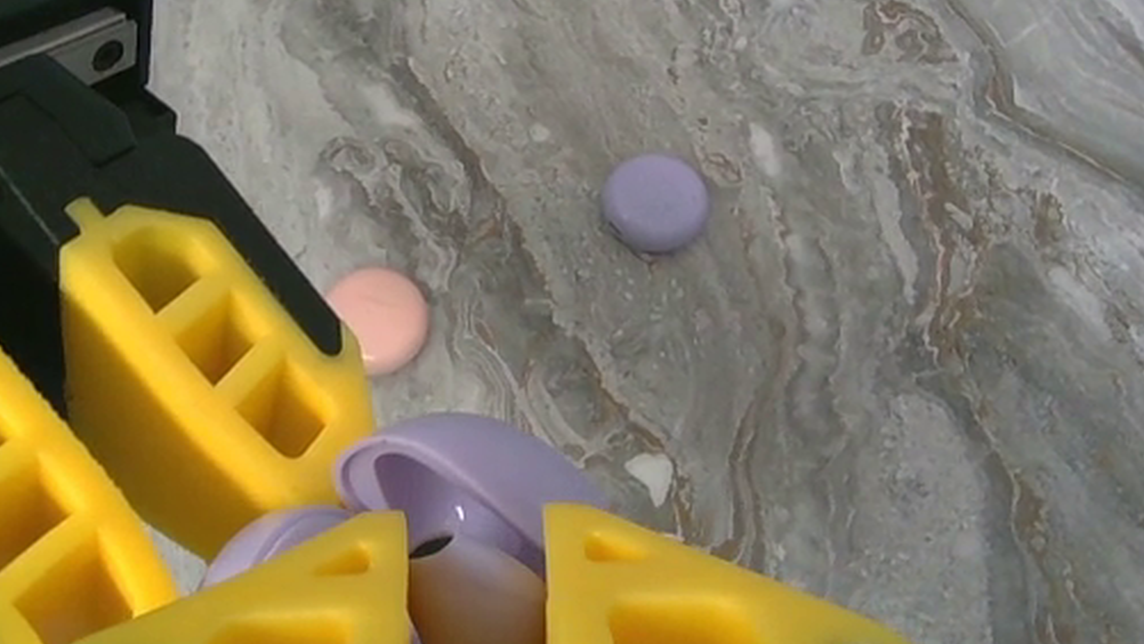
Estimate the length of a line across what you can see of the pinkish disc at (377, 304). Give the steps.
Actual span ≈ 4.7 cm
Endpoints: (360, 271), (409, 361)
Span in the image = √((409 - 360)² + (361 - 271)²) = 102 px
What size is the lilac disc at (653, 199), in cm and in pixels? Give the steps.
Actual span ≈ 4.9 cm
Endpoints: (619, 165), (692, 238)
Span in the image = √((692 - 619)² + (238 - 165)²) = 103 px
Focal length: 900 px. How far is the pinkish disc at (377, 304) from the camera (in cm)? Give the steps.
Distance = focal length · actual span / span in the image = 900 · 4.7 / 102 = 41.5 cm
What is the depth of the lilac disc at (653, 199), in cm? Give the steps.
Distance = focal length · actual span / span in the image = 900 · 4.9 / 103 = 42.8 cm
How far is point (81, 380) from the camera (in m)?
0.121
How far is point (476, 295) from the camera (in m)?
0.417
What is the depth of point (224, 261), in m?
0.120
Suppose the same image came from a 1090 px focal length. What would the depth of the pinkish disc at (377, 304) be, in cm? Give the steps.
Distance = focal length · actual span / span in the image = 1090 · 4.7 / 102 = 50.2 cm
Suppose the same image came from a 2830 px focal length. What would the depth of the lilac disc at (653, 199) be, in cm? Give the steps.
Distance = focal length · actual span / span in the image = 2830 · 4.9 / 103 = 134.6 cm
